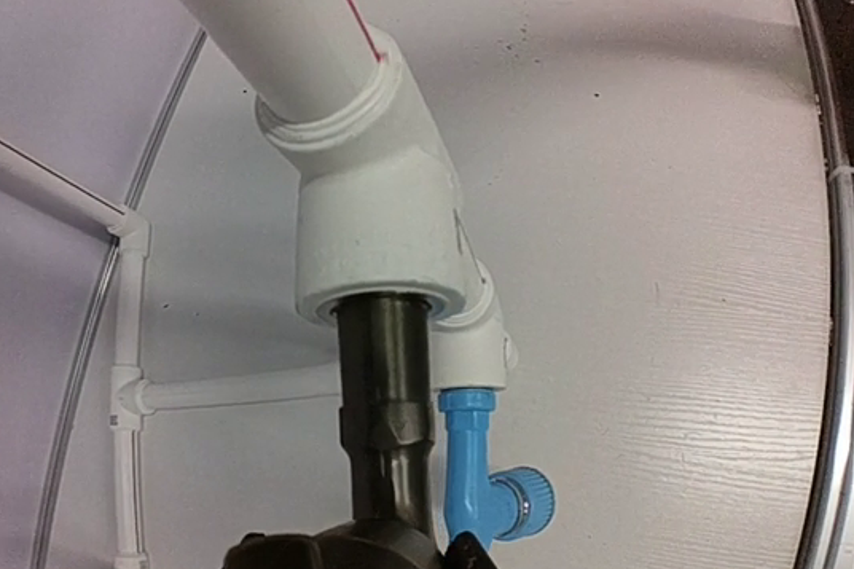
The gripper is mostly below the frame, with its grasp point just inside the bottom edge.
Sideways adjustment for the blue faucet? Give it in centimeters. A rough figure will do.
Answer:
Right by 7 cm.
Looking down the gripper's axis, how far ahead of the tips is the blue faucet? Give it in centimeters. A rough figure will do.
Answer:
10 cm.
